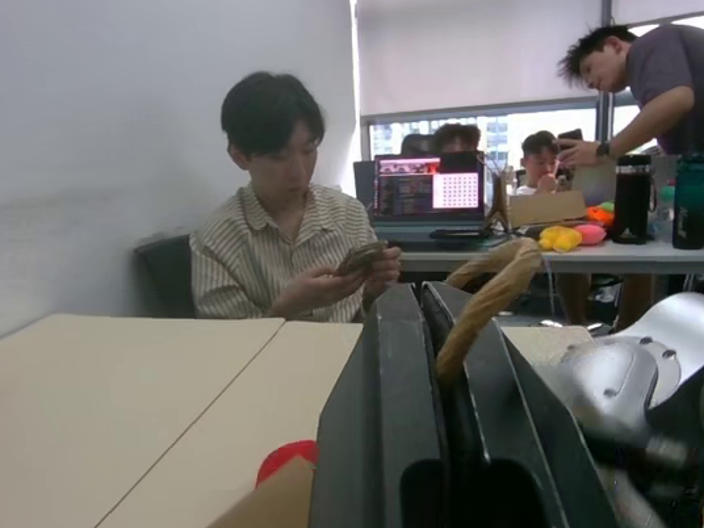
please estimate depth for the person at (290,234)
(1) 0.551 meters (2) 2.041 meters (3) 0.286 meters (4) 1.060 meters
=> (4) 1.060 meters
please estimate depth for the point at (625,407)
(1) 0.102 meters (2) 0.209 meters (3) 0.049 meters
=> (2) 0.209 meters
please estimate depth for the point at (356,210)
(1) 1.180 meters (2) 0.680 meters (3) 0.392 meters (4) 2.048 meters
=> (1) 1.180 meters
please estimate depth for the point at (234,158)
(1) 1.823 meters (2) 1.024 meters
=> (2) 1.024 meters
please estimate depth for the point at (283,269)
(1) 1.046 meters (2) 0.144 meters (3) 0.541 meters (4) 0.279 meters
=> (1) 1.046 meters
